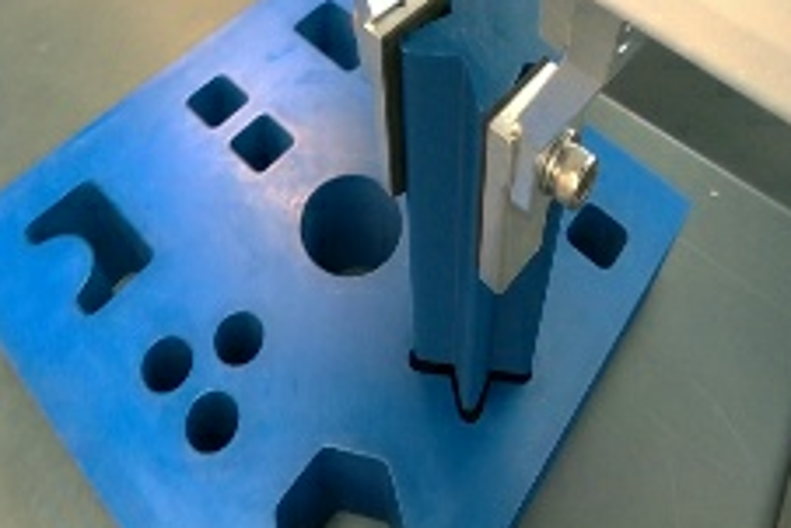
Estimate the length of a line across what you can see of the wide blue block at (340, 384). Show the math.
True span ≈ 23.6 cm
Edge pixels: (25, 178), (523, 503)
Span in the image = √((523 − 25)² + (503 − 178)²) = 595 px
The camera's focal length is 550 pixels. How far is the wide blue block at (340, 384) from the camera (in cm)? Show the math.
Depth = focal length × true span / span in the image = 550 × 23.6 / 595 = 21.8 cm
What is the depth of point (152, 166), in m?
0.245
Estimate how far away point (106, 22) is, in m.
0.367
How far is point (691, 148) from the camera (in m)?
0.338
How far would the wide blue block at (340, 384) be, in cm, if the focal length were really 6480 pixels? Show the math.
Depth = focal length × true span / span in the image = 6480 × 23.6 / 595 = 257.0 cm
